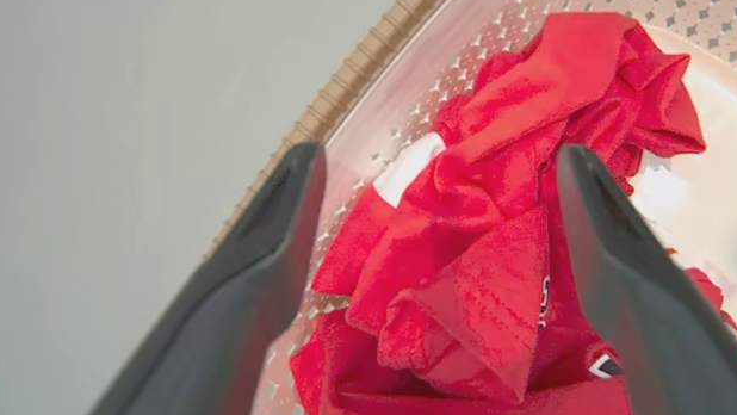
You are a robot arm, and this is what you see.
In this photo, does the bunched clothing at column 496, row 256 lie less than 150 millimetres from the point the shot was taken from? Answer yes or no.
no
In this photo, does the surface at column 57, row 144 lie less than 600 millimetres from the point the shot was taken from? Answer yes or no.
yes
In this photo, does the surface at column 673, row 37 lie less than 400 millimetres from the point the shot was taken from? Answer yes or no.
yes
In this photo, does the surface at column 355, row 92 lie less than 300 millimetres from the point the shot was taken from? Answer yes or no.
yes
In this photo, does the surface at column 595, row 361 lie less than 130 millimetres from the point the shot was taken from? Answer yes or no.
no
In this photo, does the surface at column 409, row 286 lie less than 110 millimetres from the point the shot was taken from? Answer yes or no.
no
